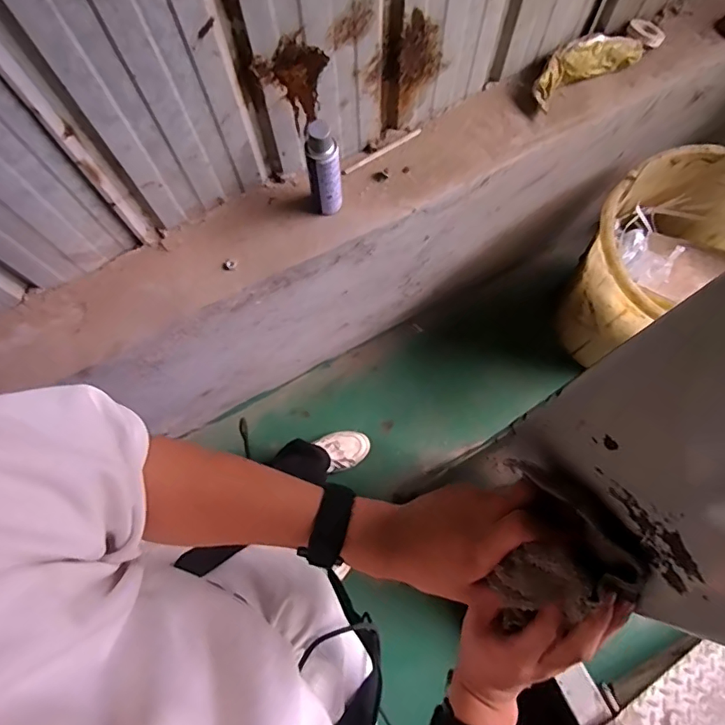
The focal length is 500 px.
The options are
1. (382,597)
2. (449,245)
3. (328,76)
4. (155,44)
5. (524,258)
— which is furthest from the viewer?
(524,258)

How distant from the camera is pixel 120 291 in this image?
0.871 metres

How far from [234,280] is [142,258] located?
17.1 centimetres

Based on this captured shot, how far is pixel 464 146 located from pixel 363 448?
2.709 feet

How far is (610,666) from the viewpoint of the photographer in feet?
4.333

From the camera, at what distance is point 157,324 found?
84.3 cm

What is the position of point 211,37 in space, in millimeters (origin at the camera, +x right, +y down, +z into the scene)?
(-184, -395, 613)

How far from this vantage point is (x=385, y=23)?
0.714 m

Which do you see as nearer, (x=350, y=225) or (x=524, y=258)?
(x=350, y=225)

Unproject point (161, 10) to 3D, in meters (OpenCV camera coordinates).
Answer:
(-0.221, -0.386, 0.554)

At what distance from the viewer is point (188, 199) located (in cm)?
84.7

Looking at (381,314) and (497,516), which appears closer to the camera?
(497,516)

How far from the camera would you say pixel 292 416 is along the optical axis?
1467 millimetres

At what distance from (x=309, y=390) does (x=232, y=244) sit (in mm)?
666

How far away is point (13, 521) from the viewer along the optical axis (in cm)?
24.8

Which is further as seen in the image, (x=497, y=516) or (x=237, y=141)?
(x=237, y=141)

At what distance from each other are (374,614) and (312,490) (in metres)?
1.003

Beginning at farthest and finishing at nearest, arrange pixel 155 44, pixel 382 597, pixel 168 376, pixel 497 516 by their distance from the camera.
pixel 382 597
pixel 168 376
pixel 155 44
pixel 497 516

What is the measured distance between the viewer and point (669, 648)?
1.248m

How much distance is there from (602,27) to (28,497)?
1.152 metres

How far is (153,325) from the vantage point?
843 mm

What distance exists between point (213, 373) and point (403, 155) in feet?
1.958

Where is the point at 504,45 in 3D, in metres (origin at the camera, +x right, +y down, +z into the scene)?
(0.245, -0.549, 0.873)
